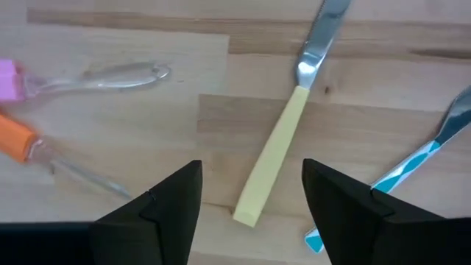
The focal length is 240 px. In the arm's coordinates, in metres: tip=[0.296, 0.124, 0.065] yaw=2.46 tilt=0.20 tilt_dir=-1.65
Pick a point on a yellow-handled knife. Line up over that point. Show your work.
Yellow-handled knife: at (276, 154)
Going straight down, the gripper lands at: (260, 136)
Offset right in the picture: about 0.012 m
Offset up in the picture: about -0.012 m
Picture right, in the arm's axes = (cos(yaw), sin(yaw)) = (cos(2.46), sin(2.46)) = (-0.777, 0.630)
Picture up, in the arm's axes = (-sin(yaw), cos(yaw)) = (-0.630, -0.777)
Move = offset right * picture right + offset up * picture up = 0.012 * (-0.777, 0.630) + (-0.012) * (-0.630, -0.777) = (-0.002, 0.017) m
New position = tip + move = (0.296, 0.124) + (-0.002, 0.017) = (0.294, 0.141) m
Length of the move = sqrt((-0.002)^2 + 0.017^2) = 0.017 m
Lined up already (within 0.02 m)? 0.017 < 0.02, so yes
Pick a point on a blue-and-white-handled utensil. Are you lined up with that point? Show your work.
Blue-and-white-handled utensil: at (431, 154)
Going straight down, the gripper lands at: (260, 136)
Offset right in the picture: about 0.122 m
Offset up in the picture: about -0.009 m
Picture right, in the arm's axes = (cos(yaw), sin(yaw)) = (cos(2.46), sin(2.46)) = (-0.777, 0.630)
Picture up, in the arm's axes = (-sin(yaw), cos(yaw)) = (-0.630, -0.777)
Move = offset right * picture right + offset up * picture up = 0.122 * (-0.777, 0.630) + (-0.009) * (-0.630, -0.777) = (-0.089, 0.084) m
New position = tip + move = (0.296, 0.124) + (-0.089, 0.084) = (0.207, 0.208) m
Length of the move = sqrt((-0.089)^2 + 0.084^2) = 0.122 m
Lined up (within 0.02 m)? 0.122 >= 0.02, so no
